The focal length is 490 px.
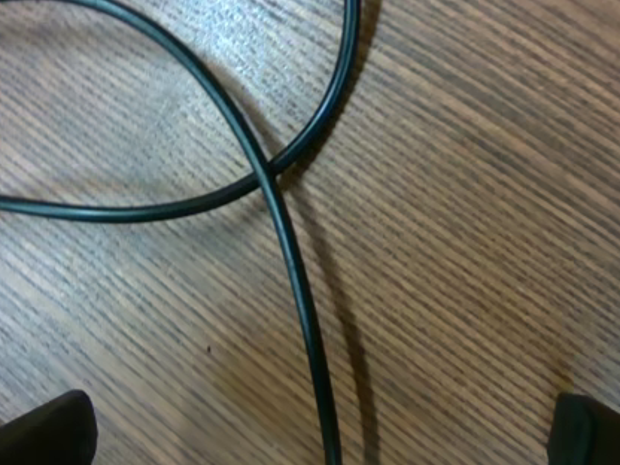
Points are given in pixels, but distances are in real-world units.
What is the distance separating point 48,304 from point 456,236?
0.102 m

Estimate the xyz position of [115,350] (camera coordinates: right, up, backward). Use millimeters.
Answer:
(-48, -30, -121)

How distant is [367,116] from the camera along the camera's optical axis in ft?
0.331

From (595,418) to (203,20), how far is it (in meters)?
0.111

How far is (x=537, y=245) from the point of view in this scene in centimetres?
9.4

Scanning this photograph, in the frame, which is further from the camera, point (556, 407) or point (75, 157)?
point (75, 157)

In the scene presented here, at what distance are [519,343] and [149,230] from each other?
86 mm

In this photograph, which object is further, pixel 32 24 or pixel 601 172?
pixel 32 24

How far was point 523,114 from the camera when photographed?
0.093 metres

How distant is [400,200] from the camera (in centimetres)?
10.1

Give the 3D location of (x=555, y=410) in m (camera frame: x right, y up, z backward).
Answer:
(0.050, -0.037, -0.096)

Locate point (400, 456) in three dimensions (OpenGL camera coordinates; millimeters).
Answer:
(20, -50, -105)

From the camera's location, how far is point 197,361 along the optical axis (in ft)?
0.380

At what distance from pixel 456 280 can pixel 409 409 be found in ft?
0.099

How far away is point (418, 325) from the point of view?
102 mm

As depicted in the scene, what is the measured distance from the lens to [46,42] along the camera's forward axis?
0.119 meters

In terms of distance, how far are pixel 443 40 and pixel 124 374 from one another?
0.350 ft

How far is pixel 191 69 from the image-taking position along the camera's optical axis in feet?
0.348

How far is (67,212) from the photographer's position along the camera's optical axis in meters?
0.115

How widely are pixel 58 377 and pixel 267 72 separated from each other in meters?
0.094

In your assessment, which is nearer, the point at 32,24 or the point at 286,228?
the point at 286,228
